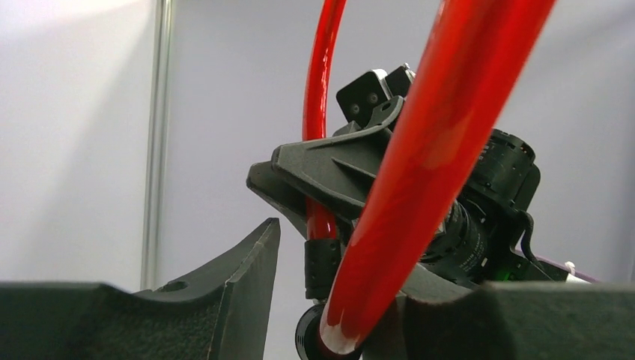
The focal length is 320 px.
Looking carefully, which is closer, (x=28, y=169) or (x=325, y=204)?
(x=325, y=204)

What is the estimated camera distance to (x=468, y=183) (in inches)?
9.79

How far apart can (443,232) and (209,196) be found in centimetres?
66.5

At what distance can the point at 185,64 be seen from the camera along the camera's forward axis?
75.4 cm

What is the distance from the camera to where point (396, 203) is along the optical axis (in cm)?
5.9

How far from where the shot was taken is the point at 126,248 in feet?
2.47

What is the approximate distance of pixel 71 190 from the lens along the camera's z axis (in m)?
0.61

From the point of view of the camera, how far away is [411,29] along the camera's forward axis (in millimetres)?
615

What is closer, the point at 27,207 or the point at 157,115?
the point at 27,207

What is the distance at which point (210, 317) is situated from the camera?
0.06 meters

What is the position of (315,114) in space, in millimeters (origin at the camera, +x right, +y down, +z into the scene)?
(-2, -34, 160)

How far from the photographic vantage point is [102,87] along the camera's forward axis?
2.077ft

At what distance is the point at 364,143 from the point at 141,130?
0.72 m

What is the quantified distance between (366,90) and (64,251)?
0.67 metres

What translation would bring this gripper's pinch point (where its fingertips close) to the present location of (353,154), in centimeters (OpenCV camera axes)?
(1.9, -3.3, 1.2)

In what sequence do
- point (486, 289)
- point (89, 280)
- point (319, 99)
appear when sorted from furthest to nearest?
point (89, 280), point (319, 99), point (486, 289)

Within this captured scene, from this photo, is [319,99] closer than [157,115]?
Yes

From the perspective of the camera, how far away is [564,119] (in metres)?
0.57

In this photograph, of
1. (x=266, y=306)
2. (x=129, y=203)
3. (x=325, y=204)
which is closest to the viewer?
(x=266, y=306)

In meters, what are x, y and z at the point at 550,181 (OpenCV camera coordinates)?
(0.420, -0.004, 0.578)

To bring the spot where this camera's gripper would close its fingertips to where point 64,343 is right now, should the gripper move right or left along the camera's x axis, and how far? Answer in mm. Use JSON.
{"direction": "left", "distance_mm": 22}

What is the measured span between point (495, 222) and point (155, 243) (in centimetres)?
80.3

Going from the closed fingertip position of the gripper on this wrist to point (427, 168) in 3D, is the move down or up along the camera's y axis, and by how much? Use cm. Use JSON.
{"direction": "up", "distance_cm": 2.1}

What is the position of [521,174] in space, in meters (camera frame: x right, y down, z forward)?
(0.158, -0.007, 0.249)

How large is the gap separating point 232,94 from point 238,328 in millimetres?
719

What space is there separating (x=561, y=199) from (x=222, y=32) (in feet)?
2.53

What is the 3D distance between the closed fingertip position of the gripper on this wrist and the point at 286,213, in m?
0.01
